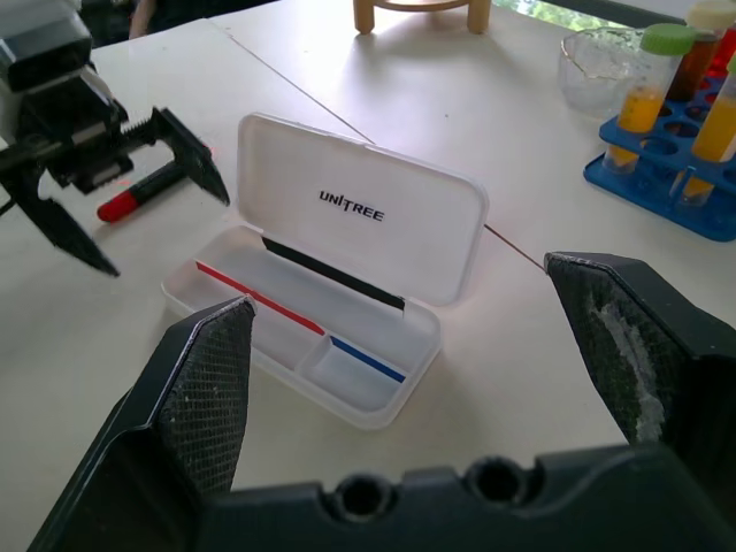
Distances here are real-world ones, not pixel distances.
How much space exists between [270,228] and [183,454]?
29.1cm

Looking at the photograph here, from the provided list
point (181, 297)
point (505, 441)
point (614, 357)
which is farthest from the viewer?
point (181, 297)

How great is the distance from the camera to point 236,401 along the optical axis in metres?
0.087

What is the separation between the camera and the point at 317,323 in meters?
0.305

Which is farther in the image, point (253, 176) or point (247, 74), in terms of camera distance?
point (247, 74)

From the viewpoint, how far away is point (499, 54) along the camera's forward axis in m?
0.623

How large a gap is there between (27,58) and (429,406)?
0.906 feet

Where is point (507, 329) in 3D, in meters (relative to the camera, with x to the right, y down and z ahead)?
(0.098, 0.036, 0.303)

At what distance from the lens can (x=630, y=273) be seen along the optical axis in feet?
0.247

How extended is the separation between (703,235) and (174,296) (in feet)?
1.372

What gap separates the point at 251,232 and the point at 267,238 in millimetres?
27

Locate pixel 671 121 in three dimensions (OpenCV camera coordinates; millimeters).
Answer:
(267, -133, 383)

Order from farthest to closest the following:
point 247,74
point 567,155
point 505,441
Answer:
point 247,74 > point 567,155 > point 505,441

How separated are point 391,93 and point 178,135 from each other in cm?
31.0

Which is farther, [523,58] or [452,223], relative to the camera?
[523,58]

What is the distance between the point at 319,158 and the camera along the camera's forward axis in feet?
0.980

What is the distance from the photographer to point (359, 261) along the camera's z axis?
314mm

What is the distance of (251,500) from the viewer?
5.1 centimetres

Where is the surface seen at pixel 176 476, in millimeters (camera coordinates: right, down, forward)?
(-26, 29, 64)

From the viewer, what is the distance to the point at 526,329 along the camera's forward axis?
0.993 ft

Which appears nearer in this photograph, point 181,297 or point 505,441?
point 505,441

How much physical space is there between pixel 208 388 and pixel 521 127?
1.617 feet

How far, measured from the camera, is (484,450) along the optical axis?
0.245 metres
